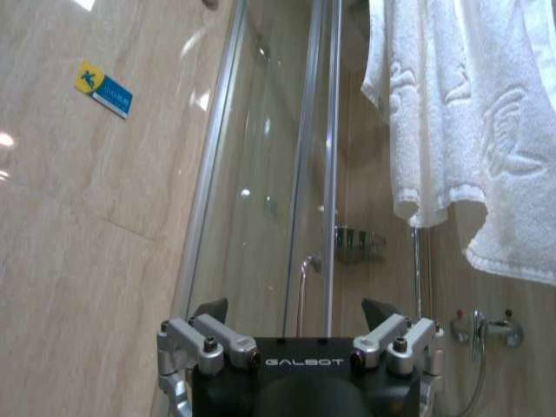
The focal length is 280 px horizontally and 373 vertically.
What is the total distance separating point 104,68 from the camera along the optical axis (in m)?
0.716

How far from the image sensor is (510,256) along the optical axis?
40.5cm

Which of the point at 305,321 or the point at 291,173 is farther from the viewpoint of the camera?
the point at 291,173

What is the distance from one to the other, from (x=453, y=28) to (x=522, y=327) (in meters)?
0.841

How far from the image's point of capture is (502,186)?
0.425m

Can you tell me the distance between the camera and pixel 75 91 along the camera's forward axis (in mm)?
663

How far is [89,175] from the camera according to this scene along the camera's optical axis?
2.168 feet

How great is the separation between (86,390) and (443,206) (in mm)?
743

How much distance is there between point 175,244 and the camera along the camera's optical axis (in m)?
0.793

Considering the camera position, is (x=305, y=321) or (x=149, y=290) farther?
(x=149, y=290)

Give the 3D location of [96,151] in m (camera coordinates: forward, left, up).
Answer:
(0.680, 0.445, 0.113)

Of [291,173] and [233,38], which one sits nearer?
[291,173]

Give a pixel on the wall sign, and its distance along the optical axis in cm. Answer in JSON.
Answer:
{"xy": [104, 90], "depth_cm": 70.9}

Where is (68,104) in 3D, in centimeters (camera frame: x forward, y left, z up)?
(64.9, 49.2, 18.9)

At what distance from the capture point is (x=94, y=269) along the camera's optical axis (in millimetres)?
644

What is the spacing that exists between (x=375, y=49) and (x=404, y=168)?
0.886 feet

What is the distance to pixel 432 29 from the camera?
0.485 meters

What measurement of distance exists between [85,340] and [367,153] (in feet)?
4.475
